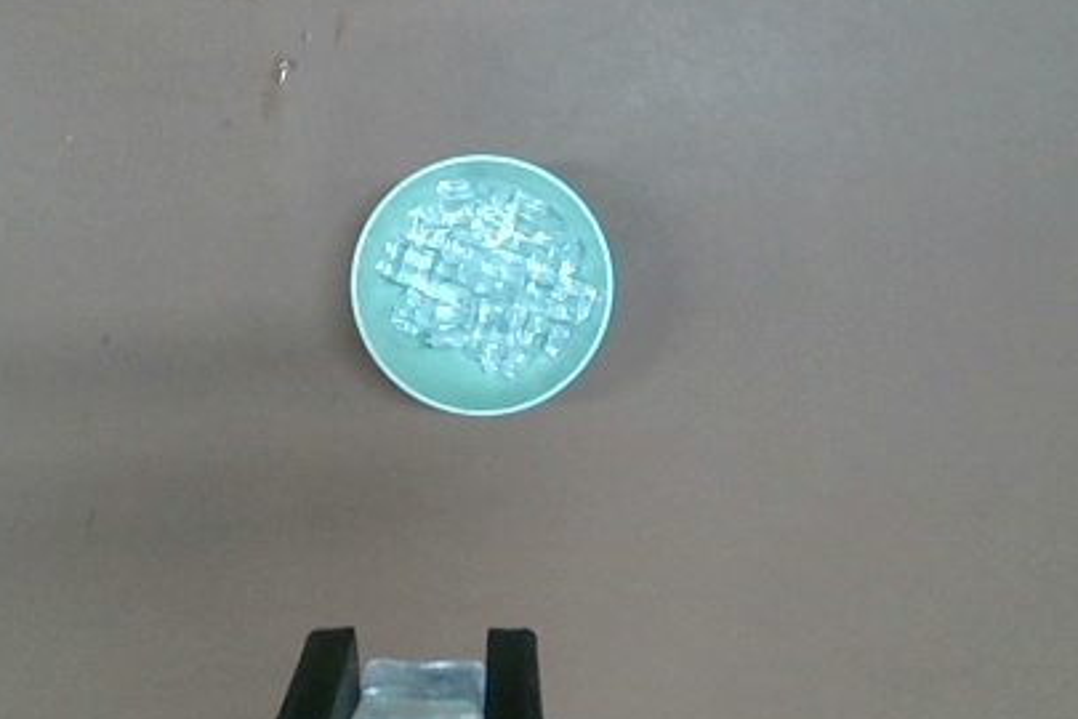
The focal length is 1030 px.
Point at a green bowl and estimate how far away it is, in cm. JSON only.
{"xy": [443, 379], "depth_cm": 55.8}
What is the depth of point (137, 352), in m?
0.589
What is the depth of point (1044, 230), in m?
0.571
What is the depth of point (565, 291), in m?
0.555
